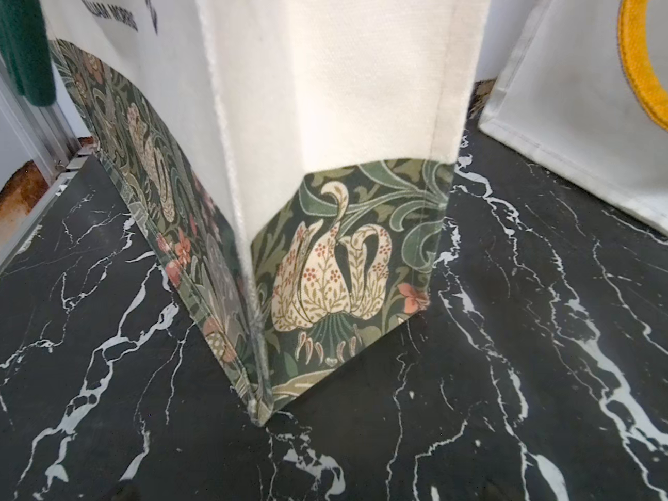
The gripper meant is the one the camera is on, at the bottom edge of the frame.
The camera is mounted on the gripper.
Operator: From the tips of the fingers, how far is it to the canvas bag at (272, 117)? Measure in inches.
Robot: 3.9 inches.
